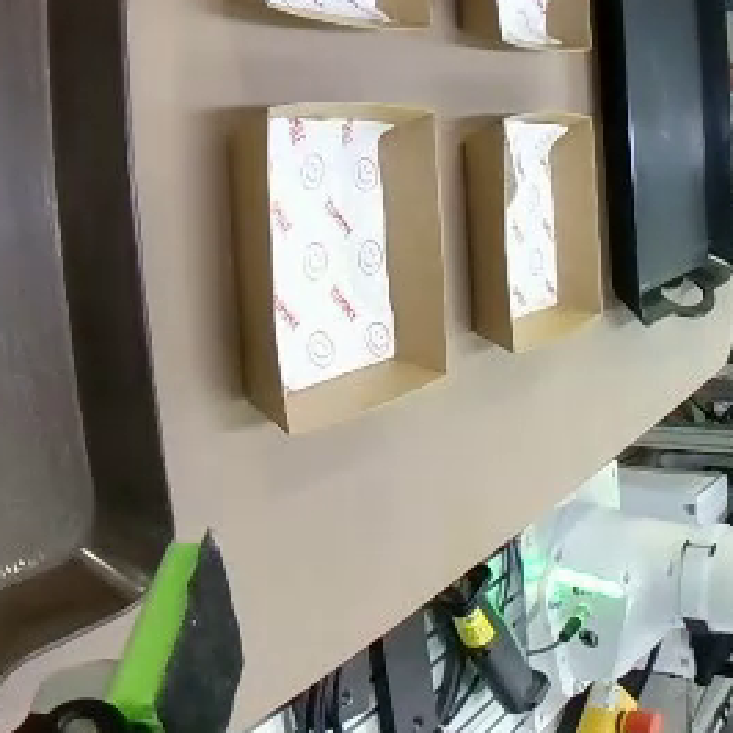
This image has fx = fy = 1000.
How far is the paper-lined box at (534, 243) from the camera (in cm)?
67.5
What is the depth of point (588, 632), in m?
1.007
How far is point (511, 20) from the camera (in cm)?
66.1
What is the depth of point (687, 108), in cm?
94.6
